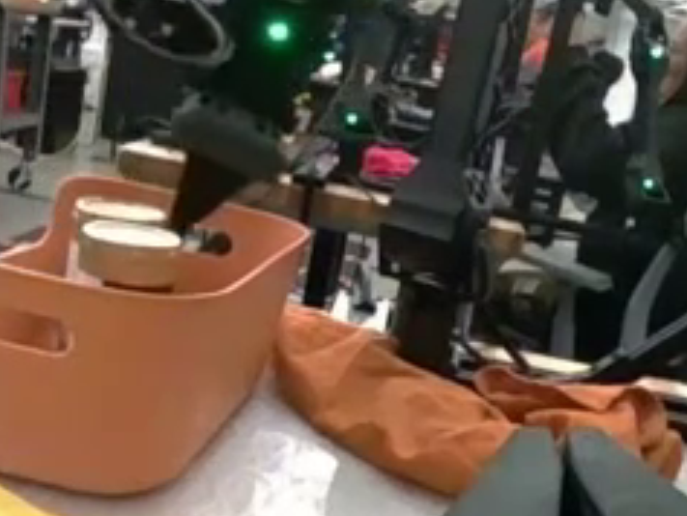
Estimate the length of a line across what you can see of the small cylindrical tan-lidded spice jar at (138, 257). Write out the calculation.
Actual size ≈ 5.5 cm
Edges: (80, 250), (175, 262)
Apparent size = √((175 - 80)² + (262 - 250)²) = 96 px
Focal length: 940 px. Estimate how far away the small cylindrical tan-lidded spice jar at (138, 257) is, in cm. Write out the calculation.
Distance from the camera = focal length · actual size / apparent size = 940 · 5.5 / 96 = 53.9 cm
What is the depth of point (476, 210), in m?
0.723
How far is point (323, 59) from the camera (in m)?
0.511
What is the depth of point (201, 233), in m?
0.682
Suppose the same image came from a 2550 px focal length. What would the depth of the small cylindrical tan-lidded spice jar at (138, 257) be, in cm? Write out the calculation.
Distance from the camera = focal length · actual size / apparent size = 2550 · 5.5 / 96 = 146.1 cm
